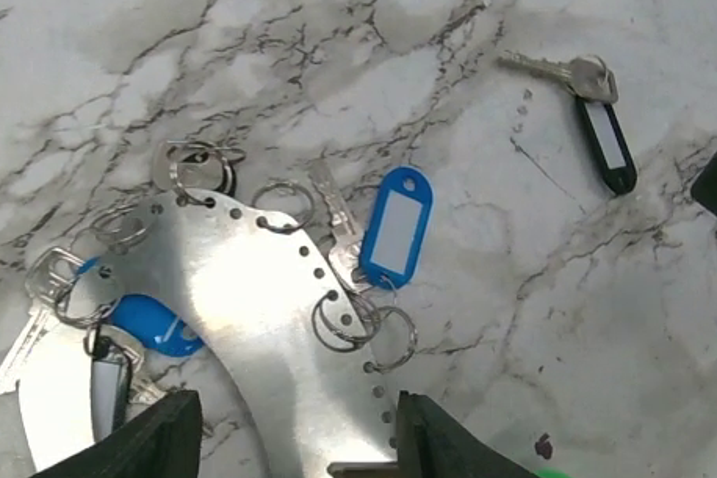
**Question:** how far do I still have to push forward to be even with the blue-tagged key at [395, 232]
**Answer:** 9.7 centimetres.

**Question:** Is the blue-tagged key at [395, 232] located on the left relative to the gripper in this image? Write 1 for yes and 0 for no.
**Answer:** 0

